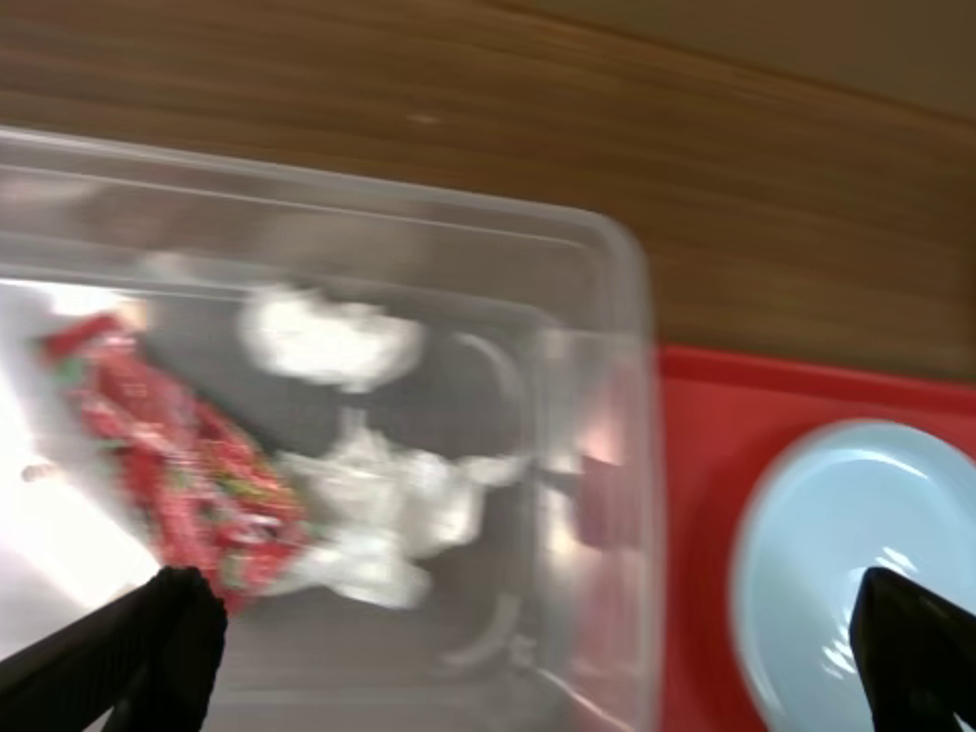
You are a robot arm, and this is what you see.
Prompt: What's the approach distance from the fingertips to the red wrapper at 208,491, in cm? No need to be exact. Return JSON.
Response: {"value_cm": 13}

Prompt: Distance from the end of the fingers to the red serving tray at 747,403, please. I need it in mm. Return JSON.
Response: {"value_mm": 275}

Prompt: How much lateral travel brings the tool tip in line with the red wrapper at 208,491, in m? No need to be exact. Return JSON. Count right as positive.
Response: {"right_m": -0.12}

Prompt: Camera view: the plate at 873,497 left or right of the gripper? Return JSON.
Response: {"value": "right"}

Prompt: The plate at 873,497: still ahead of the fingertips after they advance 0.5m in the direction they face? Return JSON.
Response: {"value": false}

